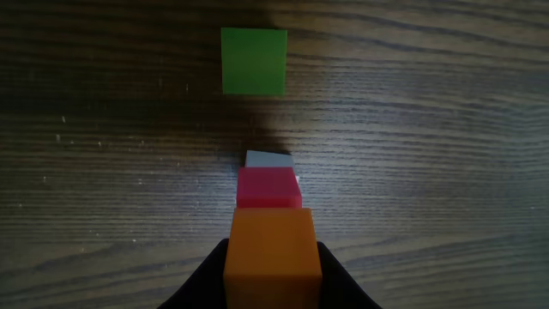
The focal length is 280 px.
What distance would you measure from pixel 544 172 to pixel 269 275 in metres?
0.20

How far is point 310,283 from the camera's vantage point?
2.87 inches

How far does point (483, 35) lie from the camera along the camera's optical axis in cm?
14.0

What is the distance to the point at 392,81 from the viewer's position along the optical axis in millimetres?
145

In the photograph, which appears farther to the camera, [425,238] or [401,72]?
[425,238]

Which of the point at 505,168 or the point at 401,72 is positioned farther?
the point at 505,168

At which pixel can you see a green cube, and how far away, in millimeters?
(254, 59), 110 millimeters

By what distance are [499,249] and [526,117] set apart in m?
0.10

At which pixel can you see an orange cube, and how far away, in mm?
(274, 251), 78 mm

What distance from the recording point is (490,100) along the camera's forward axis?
0.15 metres

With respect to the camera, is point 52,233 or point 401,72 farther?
point 52,233

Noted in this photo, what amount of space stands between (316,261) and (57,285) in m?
0.19

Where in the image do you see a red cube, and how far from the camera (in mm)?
(269, 186), 112 mm

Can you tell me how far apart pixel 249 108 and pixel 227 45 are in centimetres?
4.3

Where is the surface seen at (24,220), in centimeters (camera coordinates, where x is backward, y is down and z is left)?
(-16.0, 3.8, 14.2)

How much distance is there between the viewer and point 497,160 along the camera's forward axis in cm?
16.8

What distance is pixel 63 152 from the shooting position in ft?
0.48

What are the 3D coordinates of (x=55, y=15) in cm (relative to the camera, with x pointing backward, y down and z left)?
(-12.3, -6.2, 9.5)

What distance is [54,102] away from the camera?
137 millimetres

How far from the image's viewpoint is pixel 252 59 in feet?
0.36

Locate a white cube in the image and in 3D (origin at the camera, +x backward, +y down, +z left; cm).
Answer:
(269,159), at (-15.1, 0.2, -0.1)
